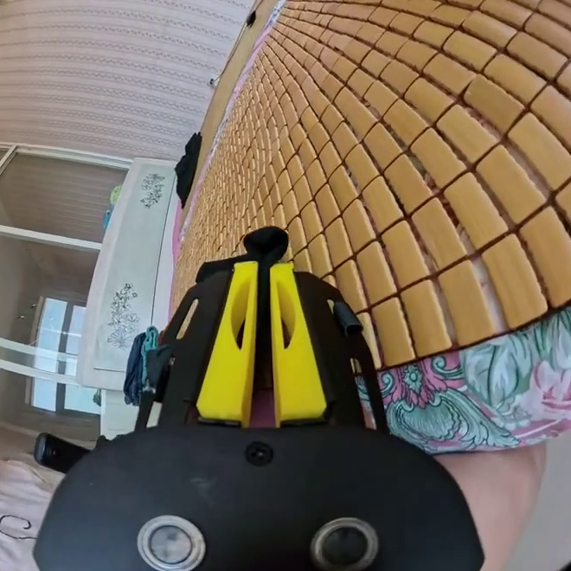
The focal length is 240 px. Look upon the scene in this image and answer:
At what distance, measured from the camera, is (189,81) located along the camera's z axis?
4.081 ft

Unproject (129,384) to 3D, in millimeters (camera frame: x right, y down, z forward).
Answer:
(-606, 412, 798)

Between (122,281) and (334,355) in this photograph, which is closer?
(334,355)

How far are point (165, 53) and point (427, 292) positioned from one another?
1983 mm

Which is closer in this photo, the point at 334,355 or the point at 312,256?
the point at 334,355

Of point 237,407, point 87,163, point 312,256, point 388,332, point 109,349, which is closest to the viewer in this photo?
point 237,407

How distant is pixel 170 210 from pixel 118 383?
4.029 feet

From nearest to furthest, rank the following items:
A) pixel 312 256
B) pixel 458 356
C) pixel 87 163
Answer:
pixel 458 356
pixel 312 256
pixel 87 163

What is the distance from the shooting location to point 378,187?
14.9 cm

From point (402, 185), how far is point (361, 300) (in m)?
0.08

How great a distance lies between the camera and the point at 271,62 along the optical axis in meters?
0.38

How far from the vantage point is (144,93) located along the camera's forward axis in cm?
121.1

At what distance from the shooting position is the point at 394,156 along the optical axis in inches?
5.39

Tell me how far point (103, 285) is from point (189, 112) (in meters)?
1.42

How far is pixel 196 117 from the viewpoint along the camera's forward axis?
1.50m

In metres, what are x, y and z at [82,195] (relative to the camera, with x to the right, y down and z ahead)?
(-1.752, -0.745, 1.524)

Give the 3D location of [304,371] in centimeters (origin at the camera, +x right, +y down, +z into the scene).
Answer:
(0.6, 2.6, 7.1)

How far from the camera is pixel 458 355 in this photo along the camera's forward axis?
10.1cm

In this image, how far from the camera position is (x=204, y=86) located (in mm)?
1308

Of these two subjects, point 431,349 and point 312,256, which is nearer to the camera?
point 431,349

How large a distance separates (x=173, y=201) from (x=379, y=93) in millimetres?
1823

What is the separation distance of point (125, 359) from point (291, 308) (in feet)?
4.70

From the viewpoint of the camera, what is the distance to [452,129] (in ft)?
0.32
